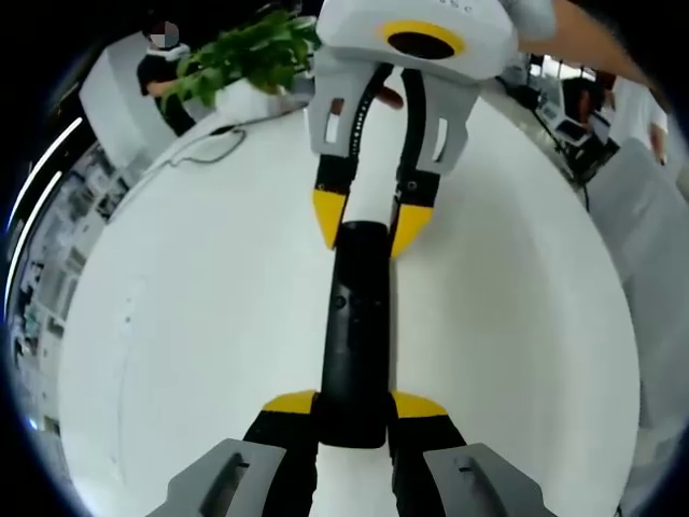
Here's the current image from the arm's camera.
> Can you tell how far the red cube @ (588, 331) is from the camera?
No red cube in this image
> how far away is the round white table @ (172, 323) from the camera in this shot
0.170 metres
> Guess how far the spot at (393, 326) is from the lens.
0.148 metres
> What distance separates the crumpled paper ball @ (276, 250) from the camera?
Can't see any crumpled paper ball
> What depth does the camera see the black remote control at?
0.121 metres
